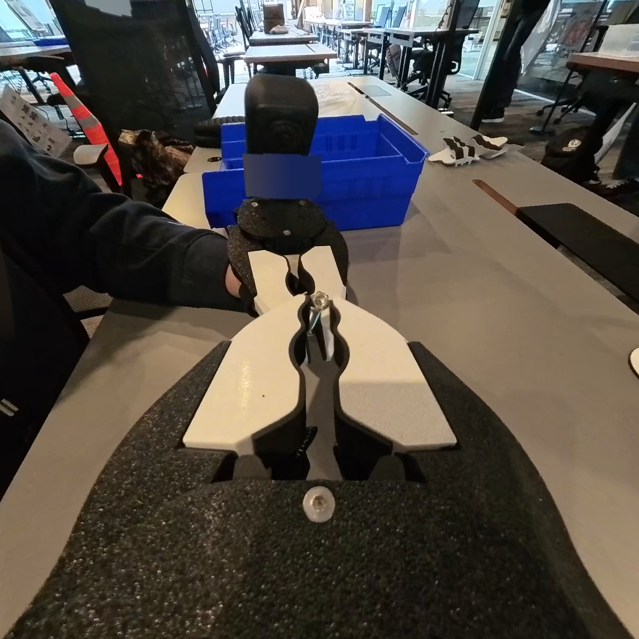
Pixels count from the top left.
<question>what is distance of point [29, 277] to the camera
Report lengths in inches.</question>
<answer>10.2in</answer>
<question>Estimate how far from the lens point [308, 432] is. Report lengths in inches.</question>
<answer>8.4in</answer>
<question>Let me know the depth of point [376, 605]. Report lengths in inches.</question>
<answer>1.5in</answer>
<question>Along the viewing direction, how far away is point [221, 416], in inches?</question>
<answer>2.7in</answer>
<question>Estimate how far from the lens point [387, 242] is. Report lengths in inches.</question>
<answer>15.3in</answer>
